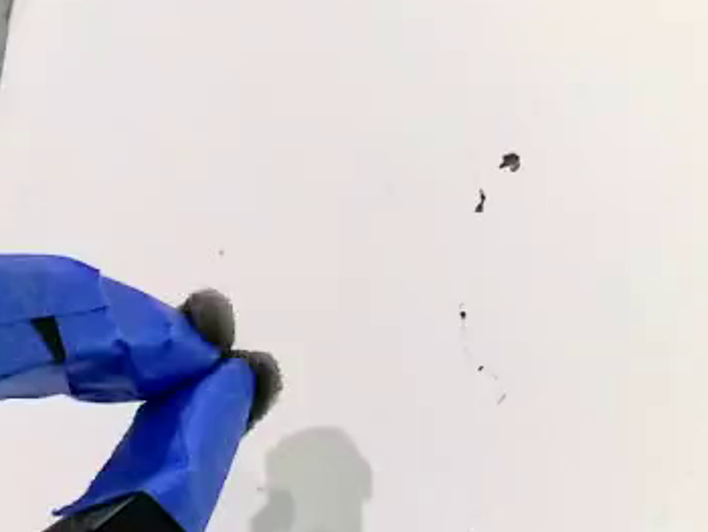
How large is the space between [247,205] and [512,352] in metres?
0.076

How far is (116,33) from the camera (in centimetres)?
26.3

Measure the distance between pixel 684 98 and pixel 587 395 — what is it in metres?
0.051

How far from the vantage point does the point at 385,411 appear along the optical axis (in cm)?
16.1

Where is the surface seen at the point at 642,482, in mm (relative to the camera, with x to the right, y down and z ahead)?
(41, 31, 132)

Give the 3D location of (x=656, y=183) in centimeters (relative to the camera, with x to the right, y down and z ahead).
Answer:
(4.8, -1.3, 14.9)

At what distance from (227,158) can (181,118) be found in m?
0.025

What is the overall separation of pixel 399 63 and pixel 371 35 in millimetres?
13

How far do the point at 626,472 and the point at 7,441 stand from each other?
0.145 meters

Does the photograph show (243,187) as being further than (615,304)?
Yes

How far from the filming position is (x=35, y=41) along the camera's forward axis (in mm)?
288

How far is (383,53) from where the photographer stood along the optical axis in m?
0.197

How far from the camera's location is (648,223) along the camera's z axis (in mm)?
147

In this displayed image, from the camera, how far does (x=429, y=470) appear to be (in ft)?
0.497

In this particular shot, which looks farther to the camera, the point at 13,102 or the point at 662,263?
the point at 13,102

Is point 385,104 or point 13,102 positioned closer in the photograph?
point 385,104

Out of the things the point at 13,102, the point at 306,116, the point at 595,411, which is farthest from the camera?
the point at 13,102

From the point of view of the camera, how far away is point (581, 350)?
145mm

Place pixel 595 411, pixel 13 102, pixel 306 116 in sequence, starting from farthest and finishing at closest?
1. pixel 13 102
2. pixel 306 116
3. pixel 595 411

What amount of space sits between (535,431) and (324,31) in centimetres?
11.0

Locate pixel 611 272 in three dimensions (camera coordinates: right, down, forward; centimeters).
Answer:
(4.1, 0.1, 14.7)

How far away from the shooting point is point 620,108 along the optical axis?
158mm

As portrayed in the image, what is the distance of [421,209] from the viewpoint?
0.174 m
